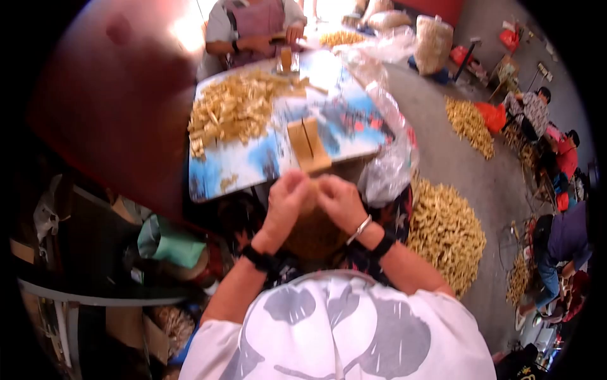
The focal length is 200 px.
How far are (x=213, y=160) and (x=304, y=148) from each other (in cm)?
25.3

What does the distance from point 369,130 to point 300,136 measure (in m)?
0.207

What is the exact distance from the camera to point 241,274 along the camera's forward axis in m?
0.310

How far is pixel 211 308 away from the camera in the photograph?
0.953ft

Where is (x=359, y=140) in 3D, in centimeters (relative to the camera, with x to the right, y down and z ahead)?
(15.2, -17.9, 48.9)

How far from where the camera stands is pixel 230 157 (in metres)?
0.488

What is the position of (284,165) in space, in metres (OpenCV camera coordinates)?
(-0.046, -0.101, 0.470)

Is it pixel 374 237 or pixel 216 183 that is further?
pixel 216 183

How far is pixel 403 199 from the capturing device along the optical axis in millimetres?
470

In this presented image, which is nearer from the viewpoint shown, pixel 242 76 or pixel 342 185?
pixel 342 185

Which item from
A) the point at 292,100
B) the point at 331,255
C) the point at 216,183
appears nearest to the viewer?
the point at 216,183

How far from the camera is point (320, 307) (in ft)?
0.801

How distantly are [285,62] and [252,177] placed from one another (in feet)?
1.505

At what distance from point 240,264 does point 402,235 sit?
1.289 feet

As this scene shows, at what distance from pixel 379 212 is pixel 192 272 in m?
0.782

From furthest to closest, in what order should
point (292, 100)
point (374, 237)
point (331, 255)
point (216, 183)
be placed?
point (331, 255) > point (292, 100) > point (216, 183) > point (374, 237)

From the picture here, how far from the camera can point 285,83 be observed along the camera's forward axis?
1.817 ft

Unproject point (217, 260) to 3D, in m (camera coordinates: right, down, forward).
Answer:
(-0.378, 0.237, 0.779)

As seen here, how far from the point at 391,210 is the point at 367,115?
0.945 ft

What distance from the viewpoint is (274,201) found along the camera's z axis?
1.095 feet

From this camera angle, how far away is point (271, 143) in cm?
49.3

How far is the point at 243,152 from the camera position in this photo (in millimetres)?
489

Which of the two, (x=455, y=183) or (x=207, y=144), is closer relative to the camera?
(x=207, y=144)
